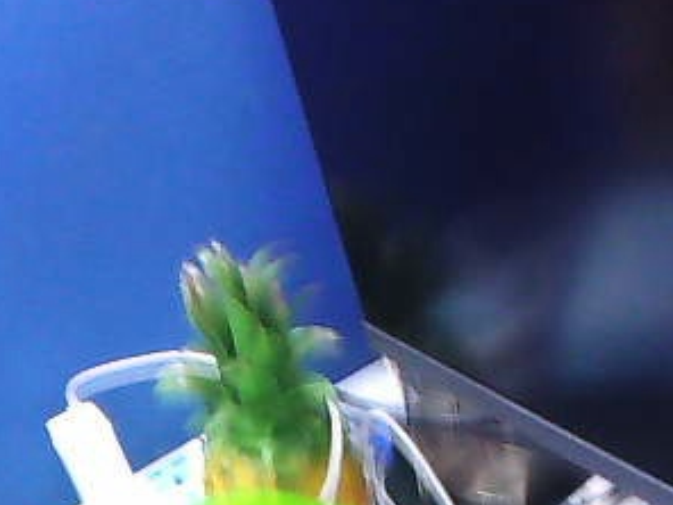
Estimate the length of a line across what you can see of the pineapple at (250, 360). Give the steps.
Physical size ≈ 12.9 cm
Edge pixels: (245, 487), (255, 255)
Size in pixels = √((255 - 245)² + (487 - 255)²) = 232 px
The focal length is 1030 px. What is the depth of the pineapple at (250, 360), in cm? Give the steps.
Depth = focal length × physical size / size in pixels = 1030 × 12.9 / 232 = 57.3 cm
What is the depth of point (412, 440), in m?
0.584
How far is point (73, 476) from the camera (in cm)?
66.8
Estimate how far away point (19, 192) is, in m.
0.608
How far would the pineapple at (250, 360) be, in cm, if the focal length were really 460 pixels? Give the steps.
Depth = focal length × physical size / size in pixels = 460 × 12.9 / 232 = 25.6 cm
